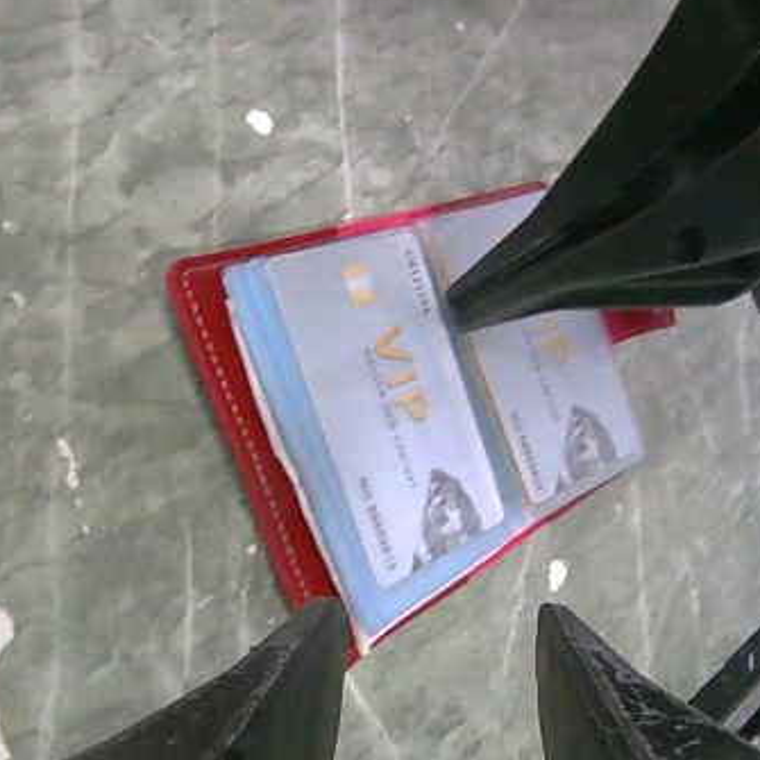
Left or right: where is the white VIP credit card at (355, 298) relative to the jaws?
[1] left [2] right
1
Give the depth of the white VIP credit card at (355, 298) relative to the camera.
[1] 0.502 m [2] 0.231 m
2
